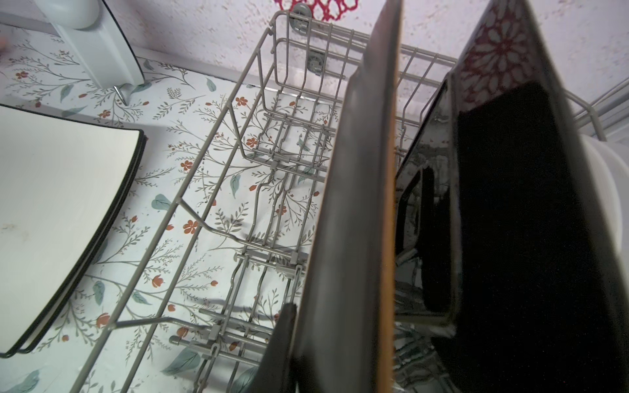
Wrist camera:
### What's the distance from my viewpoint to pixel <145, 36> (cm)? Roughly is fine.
Around 38 cm

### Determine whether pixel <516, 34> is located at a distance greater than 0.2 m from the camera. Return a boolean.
False

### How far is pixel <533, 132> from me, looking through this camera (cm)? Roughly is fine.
Around 8 cm

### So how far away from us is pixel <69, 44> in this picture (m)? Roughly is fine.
Around 0.24 m

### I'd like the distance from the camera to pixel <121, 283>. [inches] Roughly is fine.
Around 9 in

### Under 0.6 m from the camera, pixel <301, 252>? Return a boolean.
True

